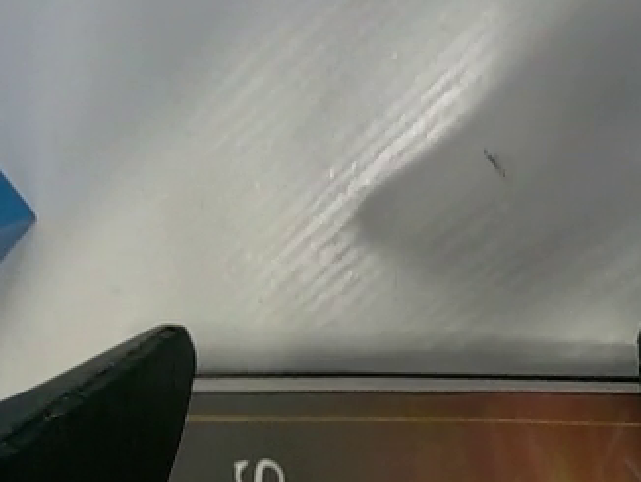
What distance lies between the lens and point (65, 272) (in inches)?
8.93

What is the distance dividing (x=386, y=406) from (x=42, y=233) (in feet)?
0.367

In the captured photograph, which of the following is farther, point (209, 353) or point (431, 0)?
point (209, 353)

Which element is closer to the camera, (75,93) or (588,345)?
(588,345)

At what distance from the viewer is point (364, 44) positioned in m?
0.159

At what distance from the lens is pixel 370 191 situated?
17.0 centimetres

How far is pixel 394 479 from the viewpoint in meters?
0.175

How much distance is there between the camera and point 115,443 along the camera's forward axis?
119 mm

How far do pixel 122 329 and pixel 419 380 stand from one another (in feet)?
0.295

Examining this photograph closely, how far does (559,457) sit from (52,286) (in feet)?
0.488

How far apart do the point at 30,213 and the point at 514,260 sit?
0.444 feet

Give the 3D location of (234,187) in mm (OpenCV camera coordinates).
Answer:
(-19, -13, 188)

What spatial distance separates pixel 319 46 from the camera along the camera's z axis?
16.5 cm

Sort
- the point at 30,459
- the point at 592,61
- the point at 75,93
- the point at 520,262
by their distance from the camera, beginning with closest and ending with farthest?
the point at 30,459 → the point at 592,61 → the point at 520,262 → the point at 75,93

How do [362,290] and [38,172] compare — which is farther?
[38,172]

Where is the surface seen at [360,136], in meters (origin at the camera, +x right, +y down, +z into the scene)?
(0.009, -0.022, 0.167)

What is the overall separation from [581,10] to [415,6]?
3.3 cm

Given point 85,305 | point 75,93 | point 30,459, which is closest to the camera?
point 30,459

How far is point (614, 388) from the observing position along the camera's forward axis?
14.9 centimetres

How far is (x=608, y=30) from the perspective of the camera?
0.134 metres

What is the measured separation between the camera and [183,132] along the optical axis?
0.190 m

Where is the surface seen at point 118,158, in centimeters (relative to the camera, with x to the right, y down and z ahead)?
(-4.9, -2.1, 20.3)

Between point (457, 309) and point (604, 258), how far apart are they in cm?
3.5
